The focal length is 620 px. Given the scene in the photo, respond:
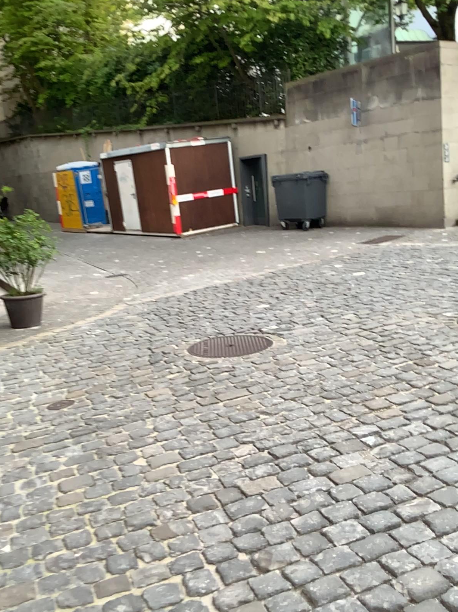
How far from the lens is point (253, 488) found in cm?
279

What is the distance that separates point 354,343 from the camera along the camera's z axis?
4814 millimetres

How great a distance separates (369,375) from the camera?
4.10 metres

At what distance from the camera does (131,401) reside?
4.05 m

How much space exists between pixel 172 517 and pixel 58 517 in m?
0.51

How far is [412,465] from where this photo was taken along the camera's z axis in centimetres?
285

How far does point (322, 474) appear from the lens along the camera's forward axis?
285 centimetres

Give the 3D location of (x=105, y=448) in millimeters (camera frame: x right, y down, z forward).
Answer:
(-680, 780, 3361)

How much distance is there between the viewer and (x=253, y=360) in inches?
184

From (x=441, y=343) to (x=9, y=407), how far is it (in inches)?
123

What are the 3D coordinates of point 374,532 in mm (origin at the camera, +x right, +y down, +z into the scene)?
(563, 872, 2374)

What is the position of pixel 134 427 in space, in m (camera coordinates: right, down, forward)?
(-0.56, 0.72, 3.61)

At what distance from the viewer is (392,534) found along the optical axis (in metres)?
2.35

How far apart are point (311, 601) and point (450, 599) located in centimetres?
45

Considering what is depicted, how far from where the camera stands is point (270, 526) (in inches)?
97.7
